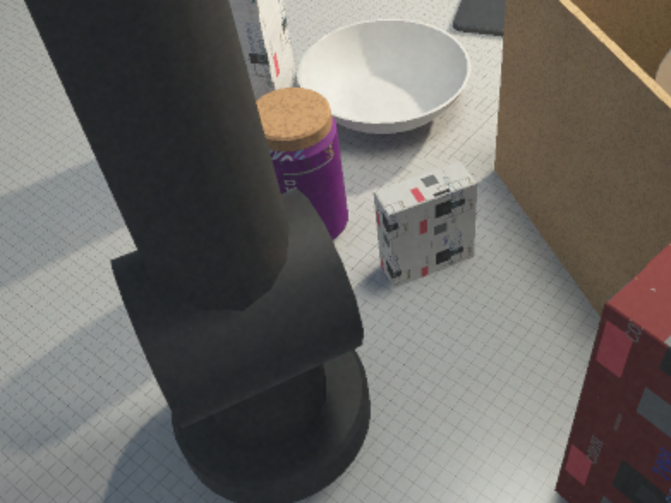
distance camera to the box near x=670, y=388 = 0.34 m
distance camera to the surface at x=532, y=184 = 0.64 m
distance camera to the jar near x=306, y=151 = 0.59 m
distance camera to the bowl near x=386, y=74 = 0.82 m
distance camera to the surface at x=326, y=162 = 0.61 m
distance camera to the surface at x=481, y=83 = 0.80 m
viewer distance to the surface at x=134, y=272 = 0.42 m
range to the surface at x=266, y=502 = 0.52 m
